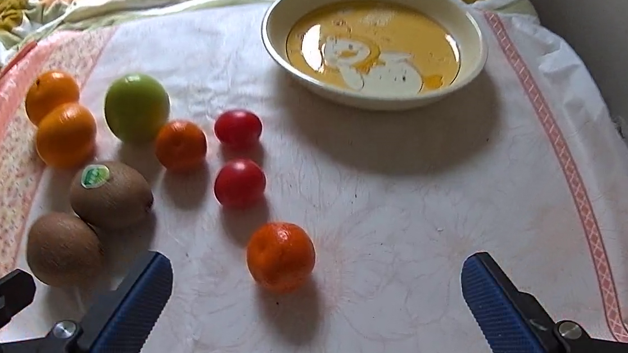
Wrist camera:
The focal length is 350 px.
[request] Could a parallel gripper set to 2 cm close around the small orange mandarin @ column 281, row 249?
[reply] no
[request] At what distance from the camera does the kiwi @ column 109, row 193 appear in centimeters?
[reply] approx. 19.0 cm
